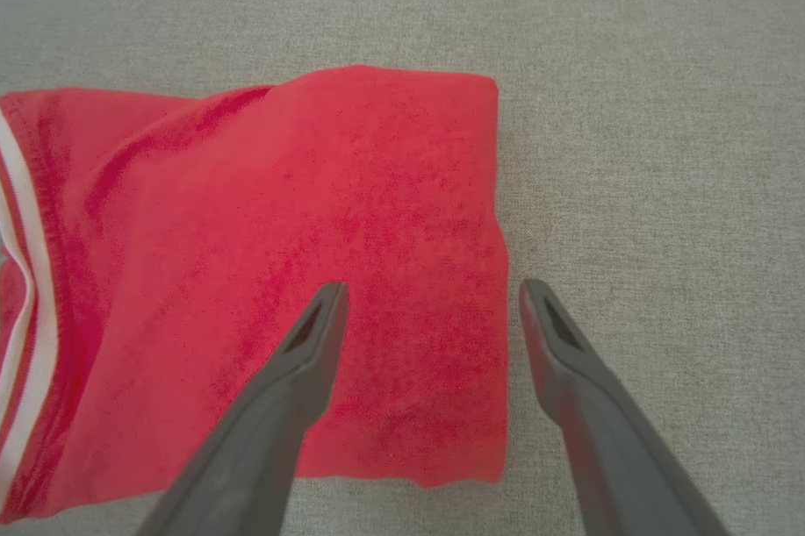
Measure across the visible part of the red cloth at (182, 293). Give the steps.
True size: about 20.8 cm
Edge pixels: (0, 307), (507, 269)
Size in the image = sqrt((507 - 0)^2 + (307 - 269)^2) = 508 px
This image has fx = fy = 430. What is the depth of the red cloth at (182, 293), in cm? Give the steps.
Depth = focal length * true size / size in the image = 430 * 20.8 / 508 = 17.6 cm
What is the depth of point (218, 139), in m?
0.177
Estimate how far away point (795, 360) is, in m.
0.167
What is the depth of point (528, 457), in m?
0.167
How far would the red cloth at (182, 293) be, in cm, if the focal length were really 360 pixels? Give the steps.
Depth = focal length * true size / size in the image = 360 * 20.8 / 508 = 14.7 cm
